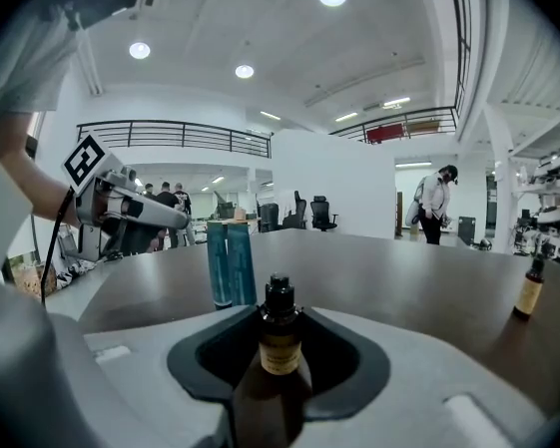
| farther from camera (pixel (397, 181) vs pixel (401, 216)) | Pixel (397, 181) |
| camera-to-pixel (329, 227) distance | 3.4 m |
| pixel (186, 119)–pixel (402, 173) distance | 7.0 m |
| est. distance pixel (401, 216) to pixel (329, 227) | 2.3 m |
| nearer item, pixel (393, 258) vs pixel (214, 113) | Pixel (393, 258) |
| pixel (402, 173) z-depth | 4.1 m |
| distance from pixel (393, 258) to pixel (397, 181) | 5.6 m |
